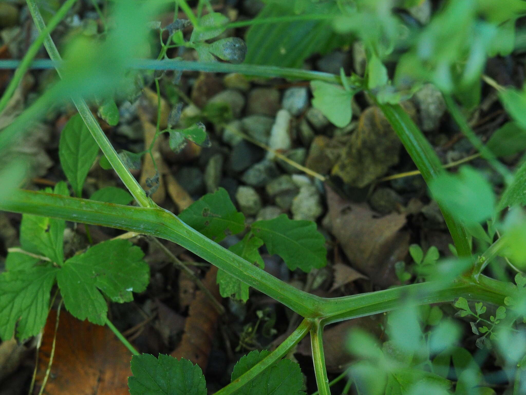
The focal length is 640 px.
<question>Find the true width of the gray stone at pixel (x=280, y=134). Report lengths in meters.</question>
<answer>About 0.011 m</answer>
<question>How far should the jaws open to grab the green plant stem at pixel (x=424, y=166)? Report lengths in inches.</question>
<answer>About 0.4 in</answer>
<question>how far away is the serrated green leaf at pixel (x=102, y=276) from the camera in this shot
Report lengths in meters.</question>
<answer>About 0.276 m</answer>
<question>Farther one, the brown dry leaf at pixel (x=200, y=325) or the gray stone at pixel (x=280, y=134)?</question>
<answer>The gray stone</answer>
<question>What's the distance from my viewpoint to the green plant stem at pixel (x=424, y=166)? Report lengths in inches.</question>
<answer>About 10.6 in</answer>
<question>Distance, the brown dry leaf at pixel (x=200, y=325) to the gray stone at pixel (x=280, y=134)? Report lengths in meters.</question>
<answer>About 0.119 m</answer>
